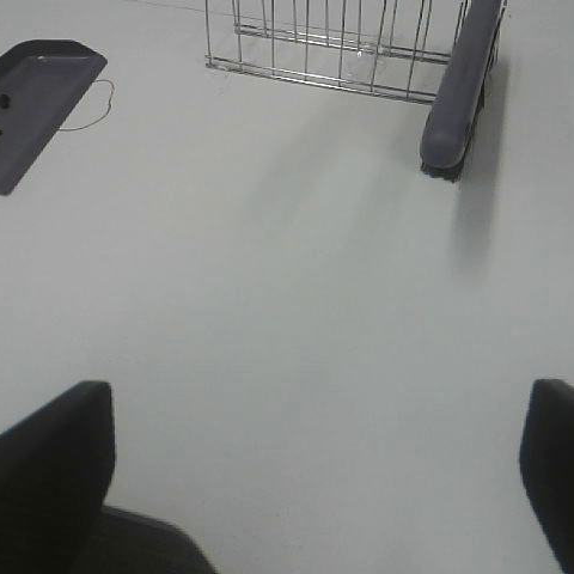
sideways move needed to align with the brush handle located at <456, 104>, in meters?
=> right 0.100
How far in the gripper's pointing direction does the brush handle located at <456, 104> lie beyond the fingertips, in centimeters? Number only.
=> 32.1
